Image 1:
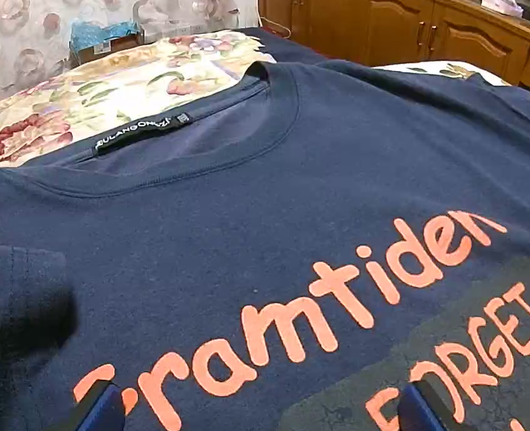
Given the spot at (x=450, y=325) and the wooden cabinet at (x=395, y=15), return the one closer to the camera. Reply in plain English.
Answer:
The spot at (x=450, y=325), it seems.
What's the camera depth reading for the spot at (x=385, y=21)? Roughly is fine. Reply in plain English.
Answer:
1364mm.
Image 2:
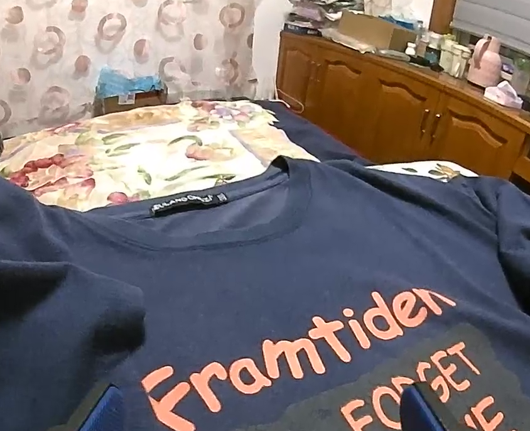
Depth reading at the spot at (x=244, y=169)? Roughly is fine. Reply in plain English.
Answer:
The spot at (x=244, y=169) sits about 929mm away.
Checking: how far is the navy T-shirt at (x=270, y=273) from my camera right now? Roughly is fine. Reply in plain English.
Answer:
235mm, roughly.
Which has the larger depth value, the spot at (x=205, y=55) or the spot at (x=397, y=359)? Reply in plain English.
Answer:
The spot at (x=205, y=55) is farther.
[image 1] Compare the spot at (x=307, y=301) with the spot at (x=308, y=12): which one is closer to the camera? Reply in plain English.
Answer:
Closer: the spot at (x=307, y=301)
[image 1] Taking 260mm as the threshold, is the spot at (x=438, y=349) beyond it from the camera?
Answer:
No
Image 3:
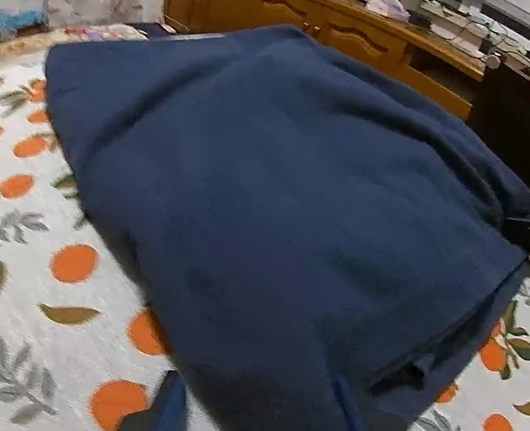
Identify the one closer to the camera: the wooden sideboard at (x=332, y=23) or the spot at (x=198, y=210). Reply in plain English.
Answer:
The spot at (x=198, y=210) is in front.
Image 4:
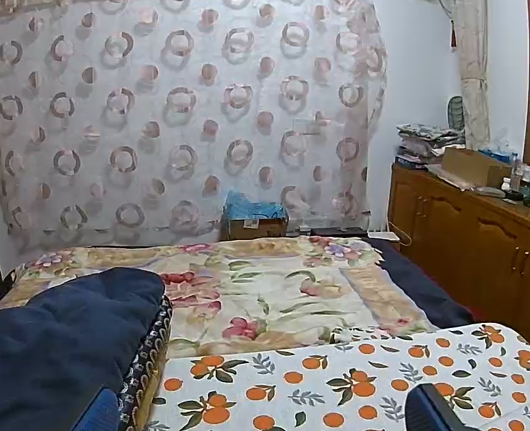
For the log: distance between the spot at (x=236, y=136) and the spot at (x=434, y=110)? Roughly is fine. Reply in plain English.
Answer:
They're about 1258mm apart.
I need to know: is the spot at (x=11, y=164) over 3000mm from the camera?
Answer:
No
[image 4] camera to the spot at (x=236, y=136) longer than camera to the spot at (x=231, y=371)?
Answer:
Yes
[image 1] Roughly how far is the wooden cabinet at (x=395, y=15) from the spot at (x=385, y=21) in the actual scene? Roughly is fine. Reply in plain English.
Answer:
Best guess: 60mm.
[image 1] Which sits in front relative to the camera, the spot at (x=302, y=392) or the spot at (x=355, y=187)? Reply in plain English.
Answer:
The spot at (x=302, y=392) is nearer the lens.
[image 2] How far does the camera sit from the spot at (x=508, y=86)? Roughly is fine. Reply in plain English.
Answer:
It's roughly 1196mm from the lens.
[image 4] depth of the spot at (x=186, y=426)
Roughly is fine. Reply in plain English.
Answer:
318mm or so.
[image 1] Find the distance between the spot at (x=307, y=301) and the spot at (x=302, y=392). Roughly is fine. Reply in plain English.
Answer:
Around 35mm.
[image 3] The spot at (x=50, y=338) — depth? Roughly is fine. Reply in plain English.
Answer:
Roughly 123mm.
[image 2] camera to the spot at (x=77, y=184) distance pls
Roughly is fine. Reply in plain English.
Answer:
About 822mm.
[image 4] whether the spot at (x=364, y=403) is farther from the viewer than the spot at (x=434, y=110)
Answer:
No
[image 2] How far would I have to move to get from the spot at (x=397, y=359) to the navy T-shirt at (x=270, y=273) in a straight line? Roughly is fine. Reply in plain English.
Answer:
Estimated: 92mm.
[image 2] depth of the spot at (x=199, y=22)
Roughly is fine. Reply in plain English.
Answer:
That's 1796mm.
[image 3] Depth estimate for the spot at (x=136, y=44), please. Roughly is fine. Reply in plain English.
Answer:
Maybe 265mm.
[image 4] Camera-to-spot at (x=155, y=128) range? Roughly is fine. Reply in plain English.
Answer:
1954mm or so.
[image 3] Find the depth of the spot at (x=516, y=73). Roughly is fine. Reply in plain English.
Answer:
About 600mm from the camera.
